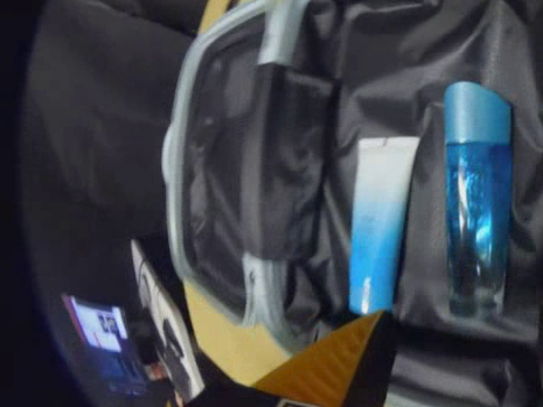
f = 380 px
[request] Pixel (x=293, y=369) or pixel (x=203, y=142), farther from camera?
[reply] pixel (x=203, y=142)
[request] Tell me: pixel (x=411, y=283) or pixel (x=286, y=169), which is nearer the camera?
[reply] pixel (x=411, y=283)
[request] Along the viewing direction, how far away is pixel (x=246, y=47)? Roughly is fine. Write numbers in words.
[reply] three hundred seventy-four millimetres
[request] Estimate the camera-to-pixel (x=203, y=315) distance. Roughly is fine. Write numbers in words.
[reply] six hundred seventy-one millimetres
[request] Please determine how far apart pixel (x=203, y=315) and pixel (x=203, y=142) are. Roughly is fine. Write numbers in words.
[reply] three hundred eighty-five millimetres
